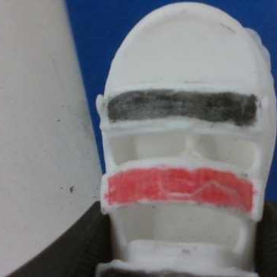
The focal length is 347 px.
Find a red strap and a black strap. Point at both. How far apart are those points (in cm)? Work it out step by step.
Red strap: pixel (180, 187), depth ≈ 8.9 cm
Black strap: pixel (182, 107), depth ≈ 9.4 cm
Offset in the image plane ≈ 2.1 cm
Depth offset = 9.4 − 8.9 = 0.5 cm
Straight-line distance = √(offset in the image plane² + depth offset²) = √(2.1² + 0.5²) = 2.2 cm
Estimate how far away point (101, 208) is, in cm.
10.6
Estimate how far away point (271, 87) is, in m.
0.17
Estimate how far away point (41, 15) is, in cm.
15.5
